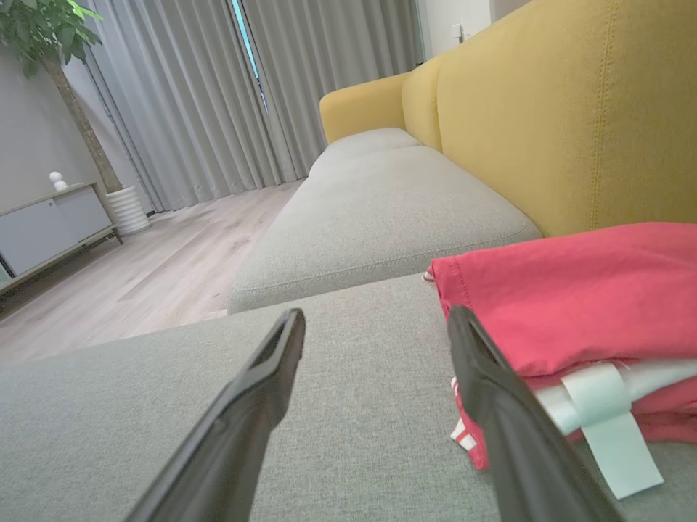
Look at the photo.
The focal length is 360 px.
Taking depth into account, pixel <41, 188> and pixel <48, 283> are 77 cm apart.
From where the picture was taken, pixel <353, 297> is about 40 cm away.
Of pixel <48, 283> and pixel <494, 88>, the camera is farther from pixel <48, 283>.
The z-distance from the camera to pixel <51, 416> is 32 cm.
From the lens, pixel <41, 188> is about 264 cm away.
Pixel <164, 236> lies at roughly 274 cm from the camera.
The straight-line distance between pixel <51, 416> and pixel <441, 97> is 144 cm.
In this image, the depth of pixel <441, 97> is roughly 138 cm.
